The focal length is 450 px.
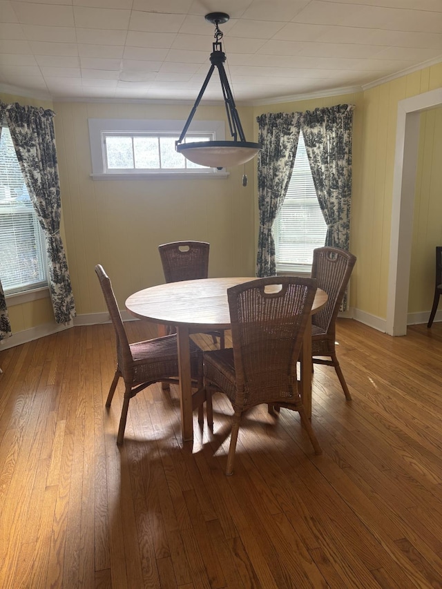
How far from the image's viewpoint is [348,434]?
2.67 meters

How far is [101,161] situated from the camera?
4895 mm

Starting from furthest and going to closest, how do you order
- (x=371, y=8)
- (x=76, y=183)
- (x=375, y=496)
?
(x=76, y=183) → (x=371, y=8) → (x=375, y=496)

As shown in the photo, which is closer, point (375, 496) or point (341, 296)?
point (375, 496)

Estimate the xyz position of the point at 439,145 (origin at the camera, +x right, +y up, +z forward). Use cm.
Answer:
(219, 149, 454)

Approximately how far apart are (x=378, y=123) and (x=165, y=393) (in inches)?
130

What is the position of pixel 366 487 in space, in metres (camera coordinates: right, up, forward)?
(0.70, -0.93, 2.19)

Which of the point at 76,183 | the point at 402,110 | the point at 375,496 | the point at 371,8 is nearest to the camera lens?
the point at 375,496

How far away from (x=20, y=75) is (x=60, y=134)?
950mm

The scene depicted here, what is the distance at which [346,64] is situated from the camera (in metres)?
3.74

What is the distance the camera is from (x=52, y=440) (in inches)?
107

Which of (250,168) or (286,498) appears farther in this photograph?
(250,168)

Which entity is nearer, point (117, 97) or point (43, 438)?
point (43, 438)

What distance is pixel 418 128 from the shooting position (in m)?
4.11

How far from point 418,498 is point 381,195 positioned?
315 centimetres

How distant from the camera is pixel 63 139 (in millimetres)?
4762

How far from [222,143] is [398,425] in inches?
77.2

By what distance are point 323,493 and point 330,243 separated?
3232mm

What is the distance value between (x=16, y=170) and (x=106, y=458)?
10.4ft

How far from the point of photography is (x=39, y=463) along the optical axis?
2.47m

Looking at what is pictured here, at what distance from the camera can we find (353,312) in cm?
512

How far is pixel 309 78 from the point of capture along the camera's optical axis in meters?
4.16

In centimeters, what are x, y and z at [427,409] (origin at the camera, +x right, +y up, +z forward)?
(134, -75, 294)
